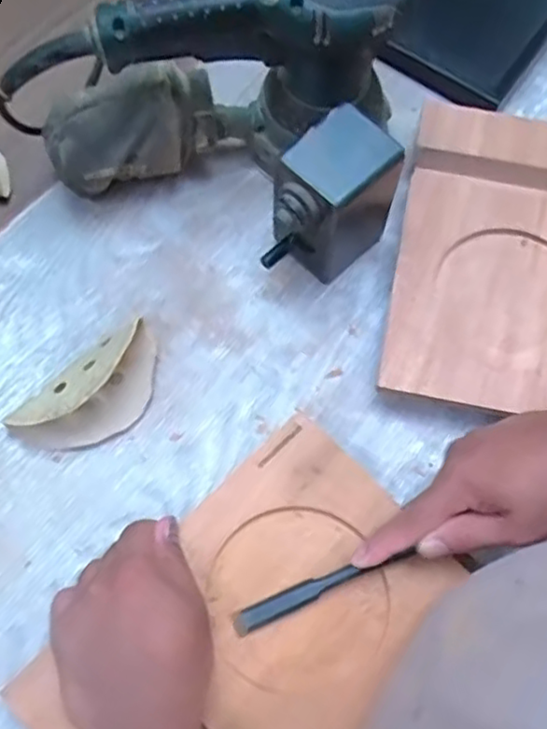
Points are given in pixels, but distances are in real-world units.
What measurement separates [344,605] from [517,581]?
0.15 metres

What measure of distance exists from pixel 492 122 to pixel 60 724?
0.53 metres

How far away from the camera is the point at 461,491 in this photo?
15.13 inches

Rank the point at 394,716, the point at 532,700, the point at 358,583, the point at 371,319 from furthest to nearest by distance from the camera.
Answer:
the point at 371,319, the point at 358,583, the point at 394,716, the point at 532,700

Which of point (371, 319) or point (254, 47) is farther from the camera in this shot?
point (371, 319)

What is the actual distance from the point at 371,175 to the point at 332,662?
1.007 feet

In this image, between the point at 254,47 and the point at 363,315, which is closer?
the point at 254,47

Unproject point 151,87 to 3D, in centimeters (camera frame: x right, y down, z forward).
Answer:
(-8.7, -19.8, 50.5)

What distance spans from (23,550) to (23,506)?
0.099ft

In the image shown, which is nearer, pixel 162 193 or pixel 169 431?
pixel 169 431

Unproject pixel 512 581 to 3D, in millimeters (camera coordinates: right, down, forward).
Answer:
(108, 98, 300)

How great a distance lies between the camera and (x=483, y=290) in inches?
19.79

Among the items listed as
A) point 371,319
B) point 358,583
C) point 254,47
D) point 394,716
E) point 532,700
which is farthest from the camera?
point 371,319

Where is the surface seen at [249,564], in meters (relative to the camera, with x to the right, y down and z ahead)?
(-0.015, 0.129, 0.435)

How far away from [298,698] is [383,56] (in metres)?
0.52

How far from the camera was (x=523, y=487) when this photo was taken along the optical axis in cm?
36.6

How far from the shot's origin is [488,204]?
525 mm

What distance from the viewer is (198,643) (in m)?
0.38

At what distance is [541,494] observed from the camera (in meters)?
0.36

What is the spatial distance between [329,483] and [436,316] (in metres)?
0.15

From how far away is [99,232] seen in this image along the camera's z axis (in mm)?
556

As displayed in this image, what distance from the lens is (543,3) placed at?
2.077 ft

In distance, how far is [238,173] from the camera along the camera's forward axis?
1.876 ft
